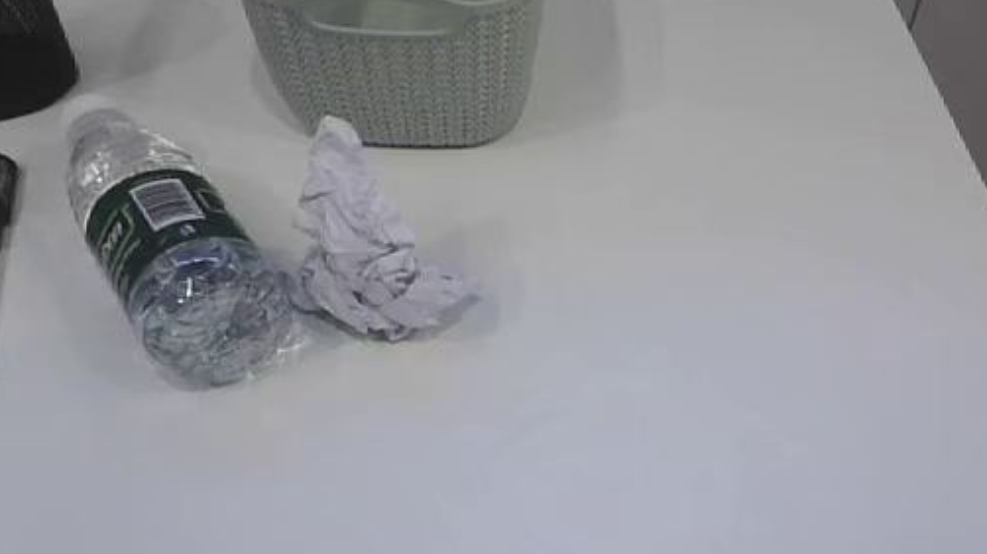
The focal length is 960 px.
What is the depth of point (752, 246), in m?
0.503
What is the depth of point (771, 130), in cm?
57.0
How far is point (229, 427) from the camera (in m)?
0.404
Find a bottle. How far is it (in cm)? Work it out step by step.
Pixel: (170, 252)
Endpoints: (106, 276), (228, 210)
Apparent size = sqrt((228 - 106)^2 + (276 - 210)^2) = 139 px
Actual size: about 5.6 cm
Depth = focal length * actual size / apparent size = 960 * 5.6 / 139 = 38.7 cm
